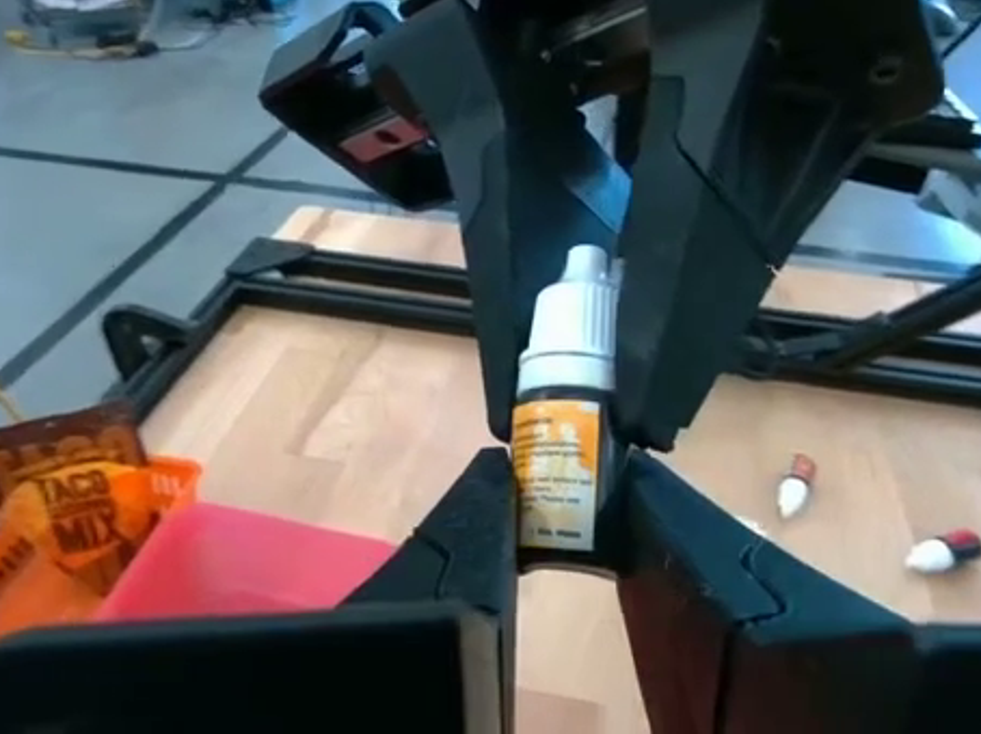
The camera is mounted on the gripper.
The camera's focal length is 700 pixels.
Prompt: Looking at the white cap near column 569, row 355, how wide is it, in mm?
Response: Something like 12mm.

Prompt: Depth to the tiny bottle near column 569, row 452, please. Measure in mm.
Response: Depth: 95mm.

